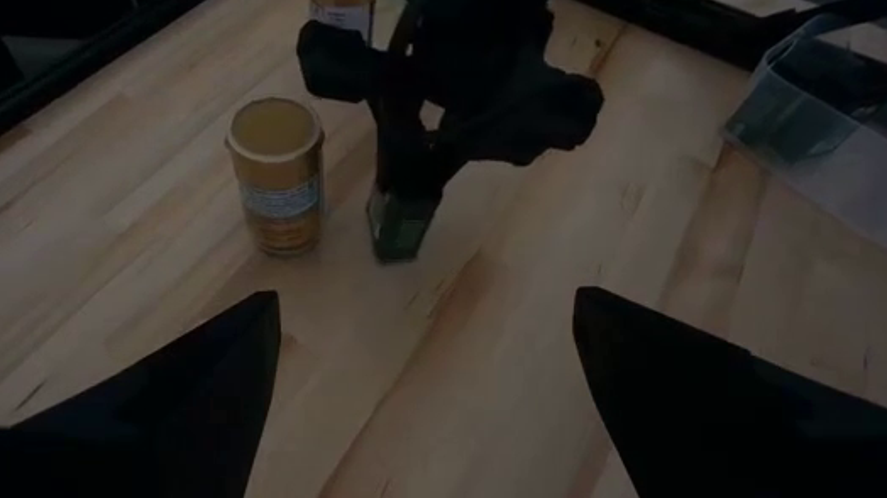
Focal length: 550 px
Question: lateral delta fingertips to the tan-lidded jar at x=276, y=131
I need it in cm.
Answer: My estimate is 7.5 cm to the left.

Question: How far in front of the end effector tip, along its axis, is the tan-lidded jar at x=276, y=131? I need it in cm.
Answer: Estimated 24.2 cm.

